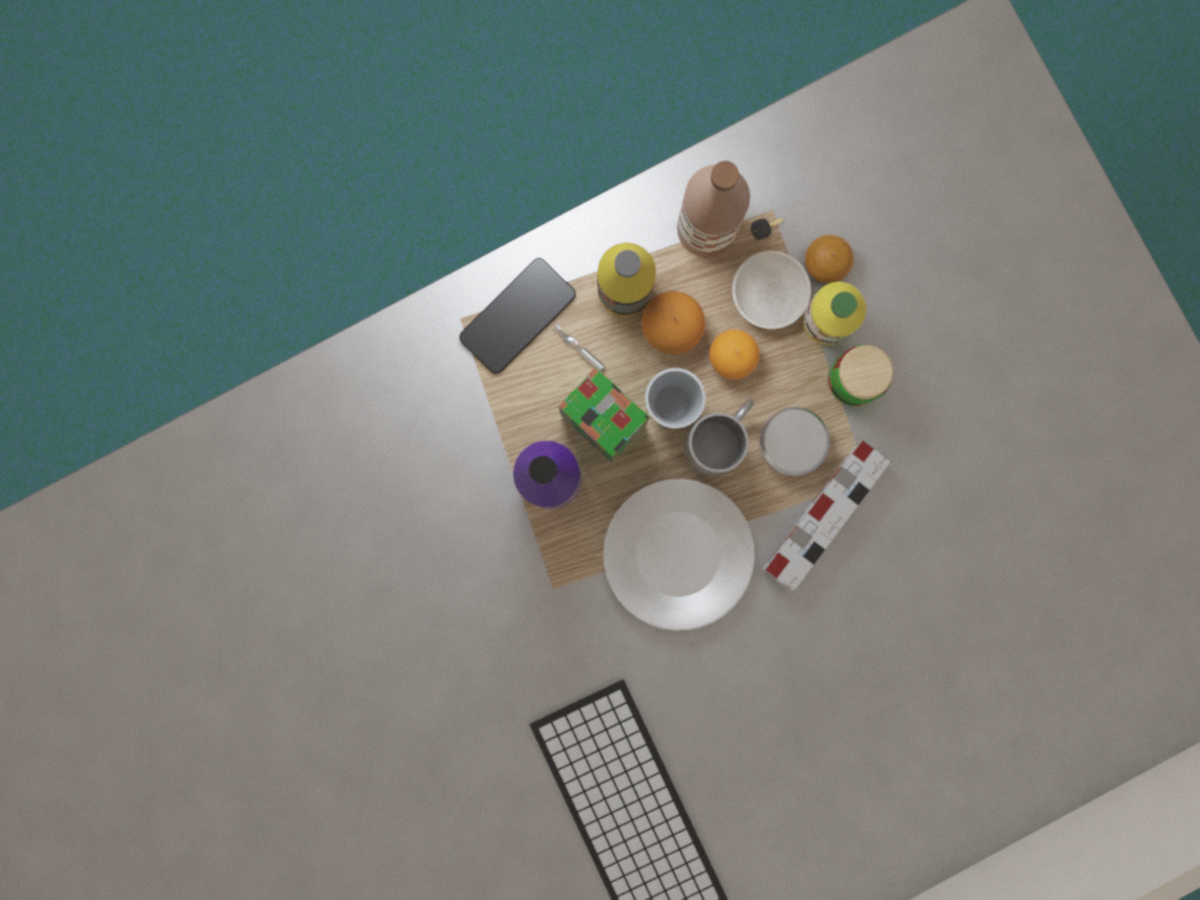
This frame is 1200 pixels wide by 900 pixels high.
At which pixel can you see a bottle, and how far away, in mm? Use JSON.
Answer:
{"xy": [834, 313], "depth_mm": 1875}

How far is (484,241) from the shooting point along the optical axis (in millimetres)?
2803

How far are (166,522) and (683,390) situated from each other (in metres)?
0.670

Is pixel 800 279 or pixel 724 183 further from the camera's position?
pixel 800 279

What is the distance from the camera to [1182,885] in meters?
1.605

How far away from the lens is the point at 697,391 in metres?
1.932

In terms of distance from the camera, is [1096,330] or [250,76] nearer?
[1096,330]

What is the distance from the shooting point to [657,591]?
78.04 inches

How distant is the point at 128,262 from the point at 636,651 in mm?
1335

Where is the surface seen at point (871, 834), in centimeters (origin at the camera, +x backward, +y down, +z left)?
(-197.1, 47.8, -33.7)

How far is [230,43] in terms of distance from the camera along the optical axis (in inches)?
111.09

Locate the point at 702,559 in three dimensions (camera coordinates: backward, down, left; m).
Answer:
(-1.984, 0.137, -0.128)

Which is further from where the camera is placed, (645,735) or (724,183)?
(645,735)

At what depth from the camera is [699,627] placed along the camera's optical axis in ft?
6.433

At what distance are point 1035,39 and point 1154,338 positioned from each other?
1012mm

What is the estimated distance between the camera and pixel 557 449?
1790mm

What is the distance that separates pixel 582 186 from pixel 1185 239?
3.511ft

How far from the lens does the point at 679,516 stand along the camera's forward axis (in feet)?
6.520

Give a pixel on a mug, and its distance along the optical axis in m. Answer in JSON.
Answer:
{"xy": [718, 442], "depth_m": 1.992}
